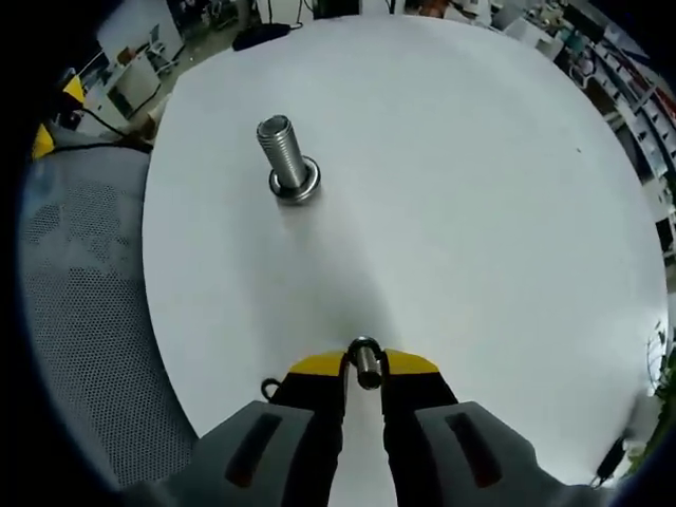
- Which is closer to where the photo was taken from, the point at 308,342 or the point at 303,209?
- the point at 308,342
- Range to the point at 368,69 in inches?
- 8.0 inches
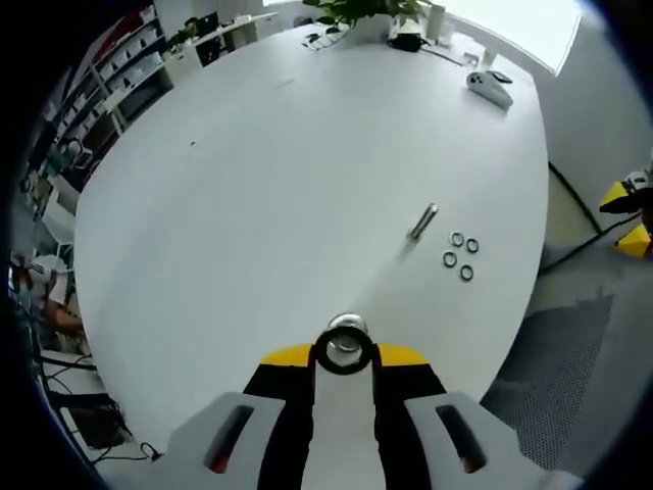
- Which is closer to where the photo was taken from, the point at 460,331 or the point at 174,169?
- the point at 460,331
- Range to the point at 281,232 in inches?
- 9.4 inches
